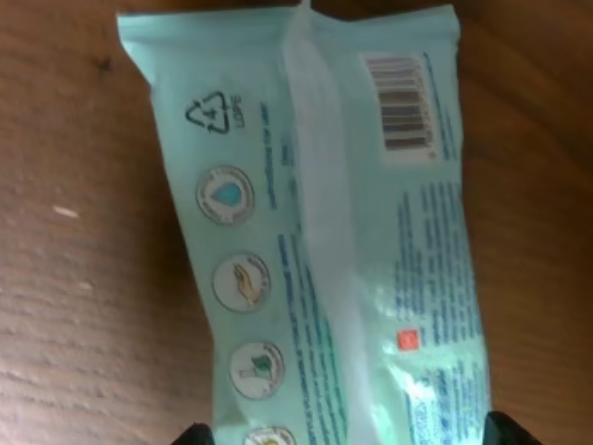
Would turning the camera to the right make the barcode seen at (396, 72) drift toward the edge of the frame?
no
Splitting the photo down the middle, which half would be wrong to throw away if the barcode is needed, left or right?
right
